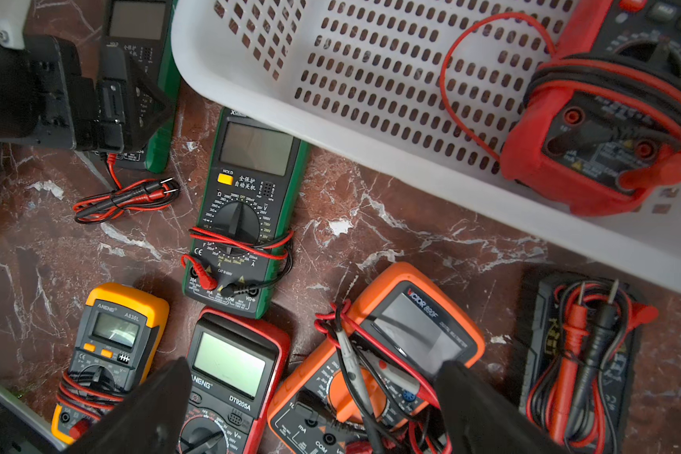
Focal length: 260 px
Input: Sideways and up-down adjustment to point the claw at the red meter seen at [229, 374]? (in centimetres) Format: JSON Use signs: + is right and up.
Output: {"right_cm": -7.3, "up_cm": -12.6}
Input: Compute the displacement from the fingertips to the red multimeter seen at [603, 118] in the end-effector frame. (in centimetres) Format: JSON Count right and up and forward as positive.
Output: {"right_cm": 16.7, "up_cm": 6.9, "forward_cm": 9.9}
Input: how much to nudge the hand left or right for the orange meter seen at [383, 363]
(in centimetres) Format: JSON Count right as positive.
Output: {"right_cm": 4.8}
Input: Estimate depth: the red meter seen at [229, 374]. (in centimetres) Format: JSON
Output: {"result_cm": 22.9}
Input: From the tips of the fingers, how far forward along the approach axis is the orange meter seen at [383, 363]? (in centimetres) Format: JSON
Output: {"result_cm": 5.9}
